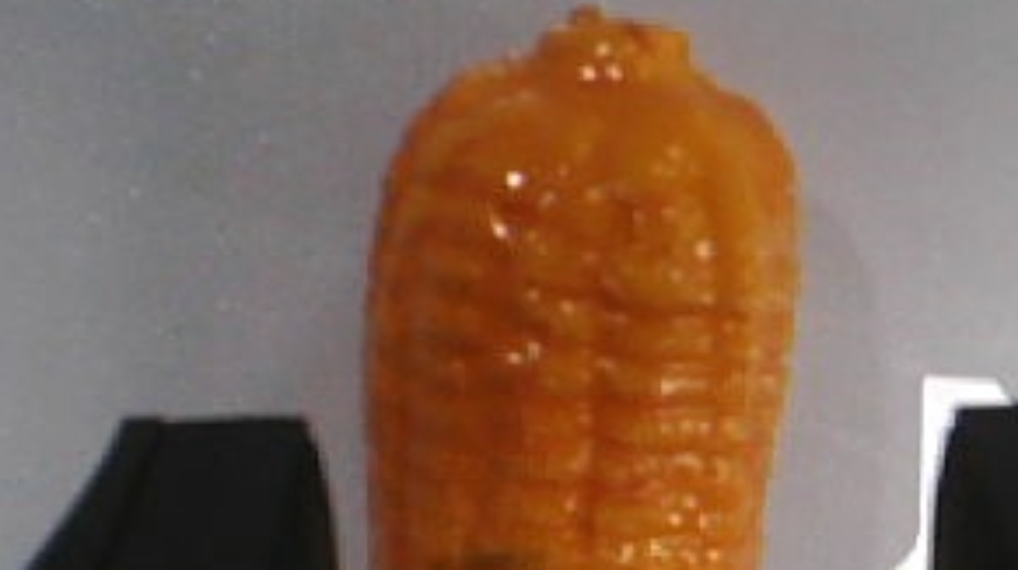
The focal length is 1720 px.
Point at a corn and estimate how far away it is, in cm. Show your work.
Pixel: (578, 326)
Opposite edges: (373, 479), (768, 484)
Span in the image = √((768 - 373)² + (484 - 479)²) = 395 px
Actual span ≈ 3.9 cm
Distance = focal length × actual span / span in the image = 1720 × 3.9 / 395 = 17.0 cm
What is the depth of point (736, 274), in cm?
16.3
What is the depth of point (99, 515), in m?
0.101
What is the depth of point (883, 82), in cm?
20.1
